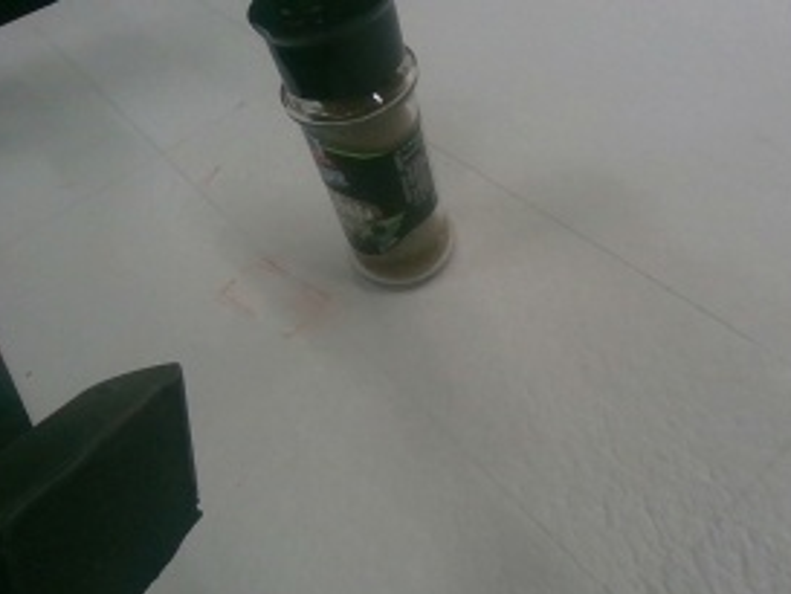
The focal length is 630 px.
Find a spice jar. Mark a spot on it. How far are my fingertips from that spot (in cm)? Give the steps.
Where the fingertips would meet: at (495, 383), depth ~ 11.2 cm
Spice jar: at (346, 62), depth ~ 16.8 cm
Ahead = object depth - fingertip depth = 16.8 - 11.2 = 5.6 cm
Right of the fingertips ~ -3.5 cm
Down from the fingertips ~ -8.3 cm
Total distance = sqrt(ahead**2 + right**2 + down**2) = sqrt(5.6**2 + (-3.5)**2 + (-8.3)**2) = 10.6 cm
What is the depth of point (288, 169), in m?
0.30
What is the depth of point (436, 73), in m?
0.33
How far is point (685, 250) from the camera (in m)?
0.23
